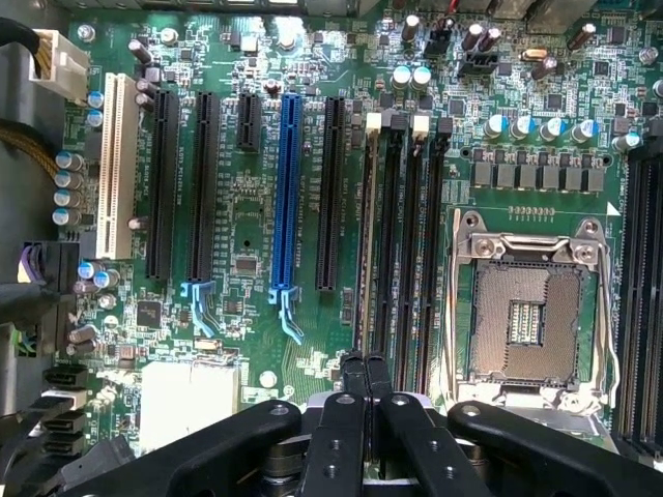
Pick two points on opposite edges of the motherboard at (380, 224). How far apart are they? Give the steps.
Actual size ≈ 27.3 cm
Edge pixels: (61, 230), (623, 220)
Apparent size = sqrt((623 - 61)^2 + (230 - 220)^2) = 562 px
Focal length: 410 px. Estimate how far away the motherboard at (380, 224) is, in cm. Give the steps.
Distance = focal length * actual size / apparent size = 410 * 27.3 / 562 = 19.9 cm
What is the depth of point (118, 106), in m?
0.18
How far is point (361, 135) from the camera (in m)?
0.20
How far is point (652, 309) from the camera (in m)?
0.19
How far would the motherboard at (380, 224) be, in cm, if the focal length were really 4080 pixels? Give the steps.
Distance = focal length * actual size / apparent size = 4080 * 27.3 / 562 = 198.2 cm
